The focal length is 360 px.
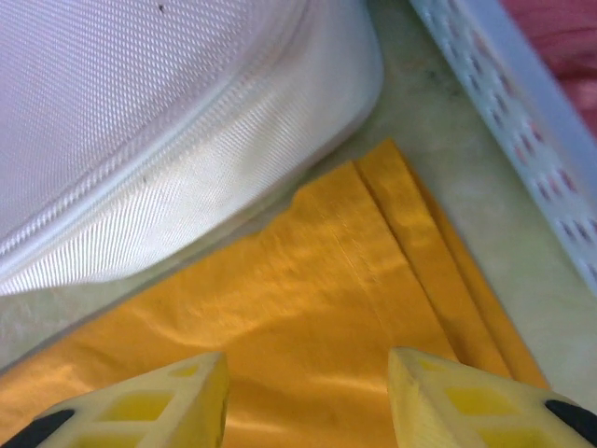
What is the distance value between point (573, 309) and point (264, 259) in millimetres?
125

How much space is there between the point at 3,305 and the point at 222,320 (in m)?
0.197

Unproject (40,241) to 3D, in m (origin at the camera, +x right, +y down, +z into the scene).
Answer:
(-0.085, 0.005, 0.117)

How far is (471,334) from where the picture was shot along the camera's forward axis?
14.0 cm

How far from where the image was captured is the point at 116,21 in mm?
100

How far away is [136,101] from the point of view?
0.097m

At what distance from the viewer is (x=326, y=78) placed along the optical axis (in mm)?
110

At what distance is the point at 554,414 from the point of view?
60 mm

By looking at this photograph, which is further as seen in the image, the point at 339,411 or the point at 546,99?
the point at 339,411

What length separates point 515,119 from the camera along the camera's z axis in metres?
0.099

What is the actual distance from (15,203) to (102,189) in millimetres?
39

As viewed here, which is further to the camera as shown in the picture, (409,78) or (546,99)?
(409,78)

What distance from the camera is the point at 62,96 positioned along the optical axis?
0.109 metres

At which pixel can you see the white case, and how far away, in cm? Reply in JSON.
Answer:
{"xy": [140, 140], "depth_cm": 9.8}

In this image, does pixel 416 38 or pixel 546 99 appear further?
pixel 416 38

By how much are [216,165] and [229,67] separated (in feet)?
0.125

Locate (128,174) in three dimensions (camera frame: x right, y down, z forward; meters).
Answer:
(-0.049, -0.014, 0.102)

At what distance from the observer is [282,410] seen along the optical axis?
168 mm
